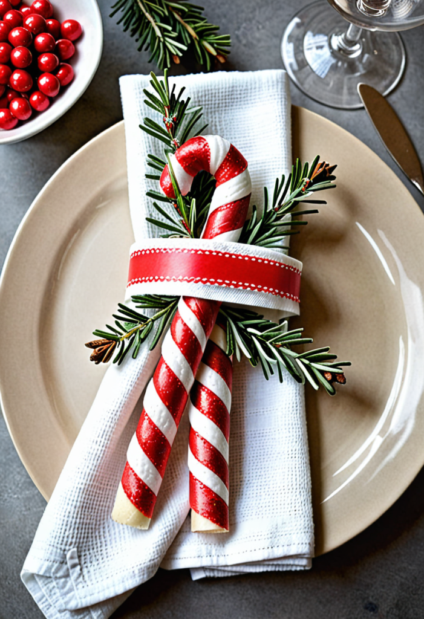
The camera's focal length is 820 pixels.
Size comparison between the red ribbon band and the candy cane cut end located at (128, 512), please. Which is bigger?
The red ribbon band.
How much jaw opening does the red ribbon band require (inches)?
0.7 inches.
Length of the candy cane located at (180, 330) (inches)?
9.1 inches.
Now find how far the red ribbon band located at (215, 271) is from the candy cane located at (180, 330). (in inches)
1.6 inches.
